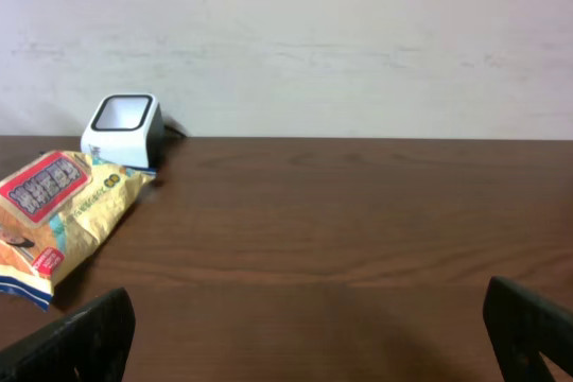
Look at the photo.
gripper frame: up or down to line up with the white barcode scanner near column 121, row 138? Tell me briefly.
Go down.
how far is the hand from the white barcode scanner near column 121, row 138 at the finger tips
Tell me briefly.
That's about 0.434 m.
